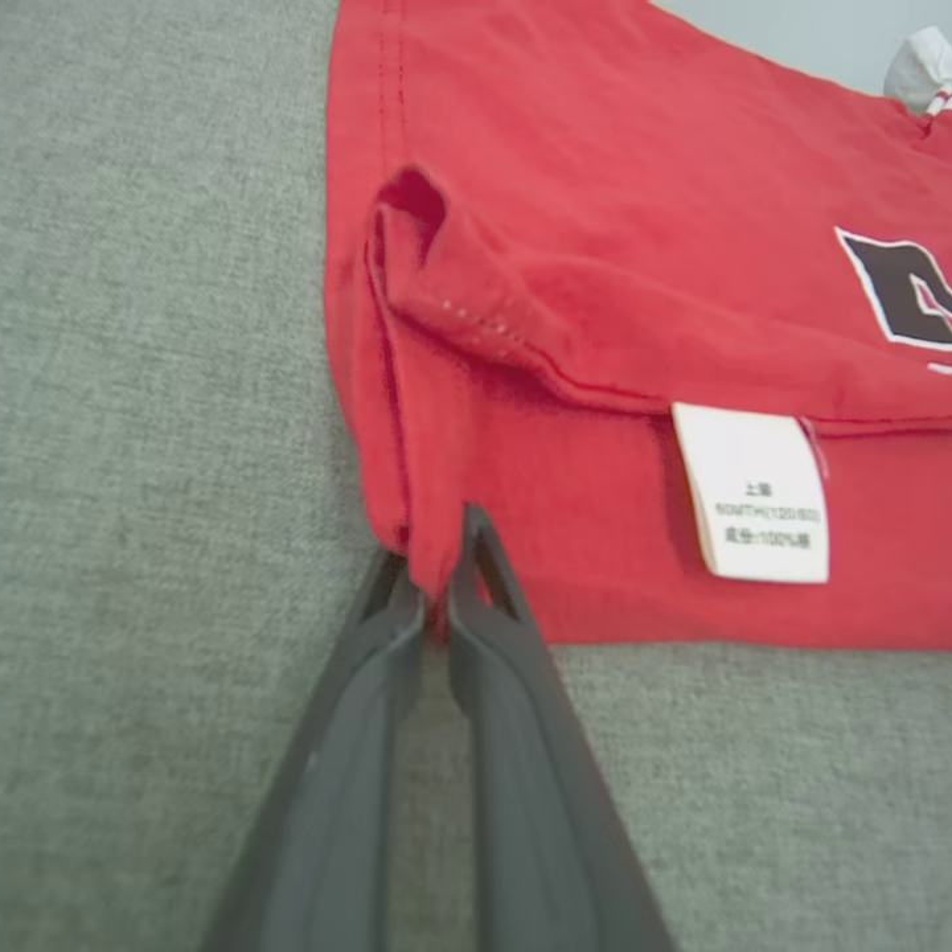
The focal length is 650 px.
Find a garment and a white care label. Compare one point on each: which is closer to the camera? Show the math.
Garment: pixel (649, 222), depth ≈ 15.1 cm
White care label: pixel (750, 458), depth ≈ 11.2 cm
Comparison: 11.2 < 15.1
Closer to the camera: white care label
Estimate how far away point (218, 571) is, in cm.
8.9
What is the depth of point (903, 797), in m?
0.102
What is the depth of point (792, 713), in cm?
10.2
